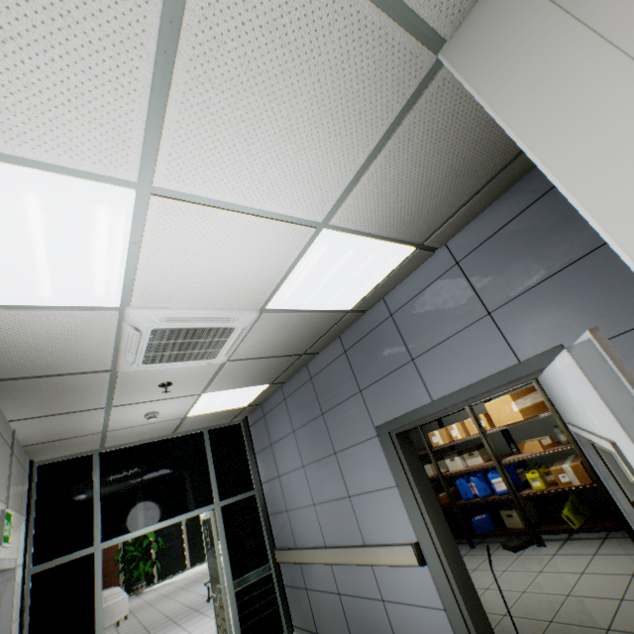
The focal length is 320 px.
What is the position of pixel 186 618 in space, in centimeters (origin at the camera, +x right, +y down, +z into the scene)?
(-304, 704, 740)

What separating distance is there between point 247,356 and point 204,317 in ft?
3.69

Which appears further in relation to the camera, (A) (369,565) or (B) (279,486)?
(B) (279,486)

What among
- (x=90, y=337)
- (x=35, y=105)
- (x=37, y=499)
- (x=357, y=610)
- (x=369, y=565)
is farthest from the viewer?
(x=37, y=499)

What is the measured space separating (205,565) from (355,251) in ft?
56.3

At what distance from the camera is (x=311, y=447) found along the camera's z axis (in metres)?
4.28

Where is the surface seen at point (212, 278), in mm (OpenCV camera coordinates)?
(-697, -254, 2115)

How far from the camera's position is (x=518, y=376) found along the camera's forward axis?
2.21m

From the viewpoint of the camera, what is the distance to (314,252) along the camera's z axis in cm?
221

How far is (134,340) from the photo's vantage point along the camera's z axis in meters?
2.37

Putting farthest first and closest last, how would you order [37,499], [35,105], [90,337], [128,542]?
[128,542] > [37,499] > [90,337] > [35,105]

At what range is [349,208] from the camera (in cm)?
194

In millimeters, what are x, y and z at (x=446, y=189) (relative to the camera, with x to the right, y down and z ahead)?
(846, -833, 2074)

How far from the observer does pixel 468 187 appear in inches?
83.7

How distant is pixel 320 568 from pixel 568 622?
2620 millimetres

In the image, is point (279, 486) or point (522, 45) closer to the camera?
point (522, 45)

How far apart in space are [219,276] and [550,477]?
18.9 ft

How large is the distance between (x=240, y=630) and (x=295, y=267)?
17.5ft

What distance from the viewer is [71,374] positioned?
2637 millimetres

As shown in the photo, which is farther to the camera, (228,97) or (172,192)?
(172,192)

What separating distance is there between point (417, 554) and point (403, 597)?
589 millimetres

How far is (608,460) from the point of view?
1613mm

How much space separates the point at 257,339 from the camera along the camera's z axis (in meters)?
3.16
